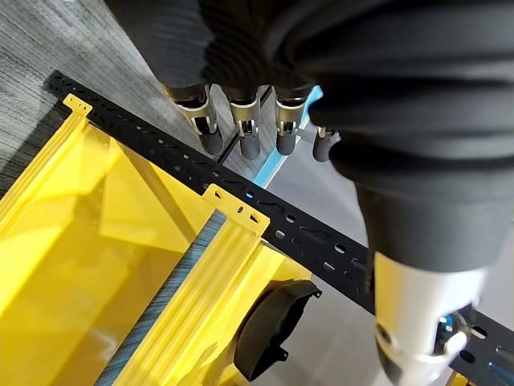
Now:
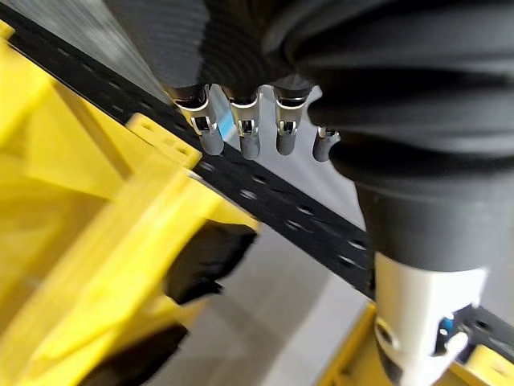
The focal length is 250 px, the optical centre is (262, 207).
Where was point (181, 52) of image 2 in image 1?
on the gripper
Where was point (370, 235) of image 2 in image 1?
on the gripper
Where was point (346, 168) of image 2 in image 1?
on the gripper
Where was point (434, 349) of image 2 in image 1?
on the gripper
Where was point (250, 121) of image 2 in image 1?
on the gripper
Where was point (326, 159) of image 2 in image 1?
on the gripper
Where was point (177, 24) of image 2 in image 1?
on the gripper
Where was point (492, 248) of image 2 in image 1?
on the gripper
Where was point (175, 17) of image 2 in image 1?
on the gripper
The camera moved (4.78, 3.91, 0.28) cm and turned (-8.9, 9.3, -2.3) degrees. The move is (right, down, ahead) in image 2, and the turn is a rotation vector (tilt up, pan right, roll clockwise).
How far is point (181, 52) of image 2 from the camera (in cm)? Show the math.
Match in image 1: it moves with the camera, so can't triangulate
Depth by eye ≈ 7.9 cm
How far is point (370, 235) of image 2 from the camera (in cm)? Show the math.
Match in image 1: it moves with the camera, so can't triangulate
Depth by eye ≈ 6.8 cm
